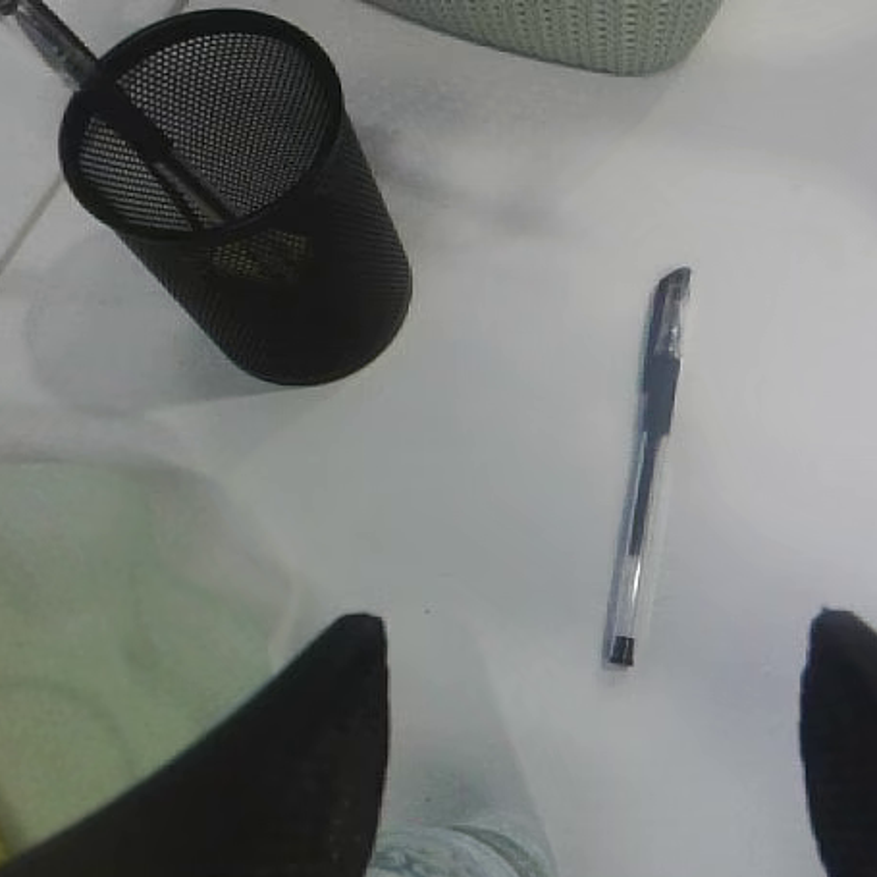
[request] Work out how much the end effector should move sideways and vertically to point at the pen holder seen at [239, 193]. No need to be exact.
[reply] Left: 128 mm, then up: 29 mm.
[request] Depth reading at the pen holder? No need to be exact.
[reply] 350 mm.
